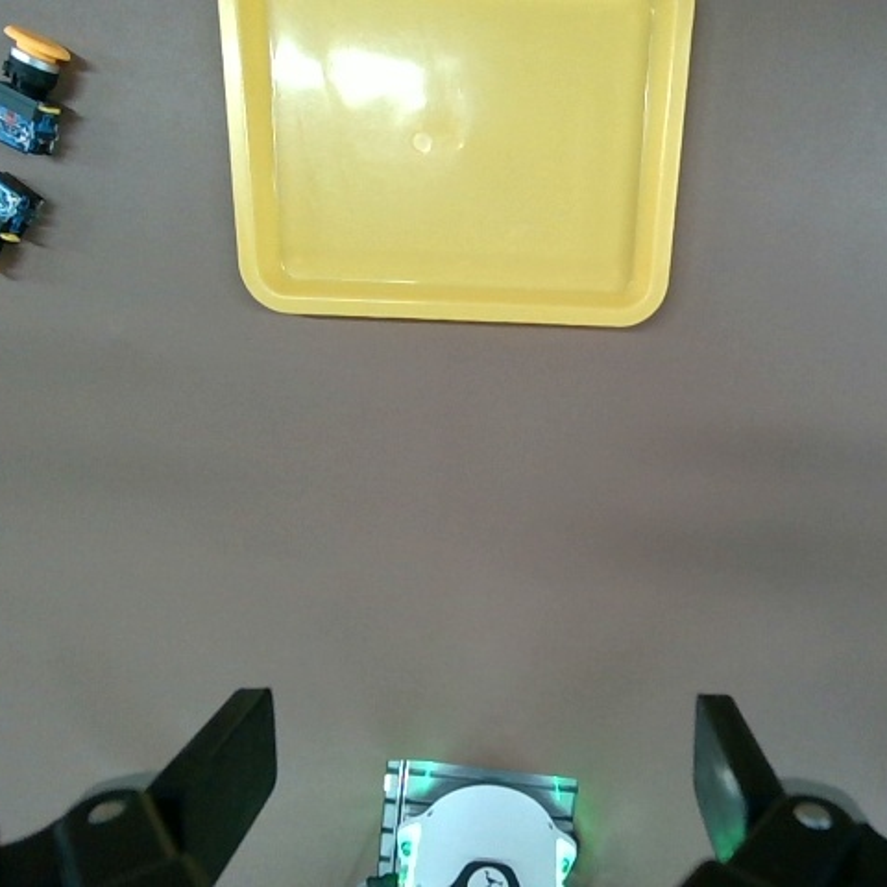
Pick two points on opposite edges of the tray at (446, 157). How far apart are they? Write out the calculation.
Physical size ~ 33.4 cm
Edge pixels: (231, 162), (677, 162)
Apparent size = 677 - 231 = 446 px
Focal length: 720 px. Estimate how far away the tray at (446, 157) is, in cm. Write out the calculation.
Depth = focal length * physical size / apparent size = 720 * 33.4 / 446 = 53.9 cm
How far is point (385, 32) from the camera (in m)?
0.530
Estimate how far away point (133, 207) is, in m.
0.567
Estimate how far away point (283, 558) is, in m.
0.652
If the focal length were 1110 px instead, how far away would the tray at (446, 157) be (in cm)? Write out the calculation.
Depth = focal length * physical size / apparent size = 1110 * 33.4 / 446 = 83.1 cm
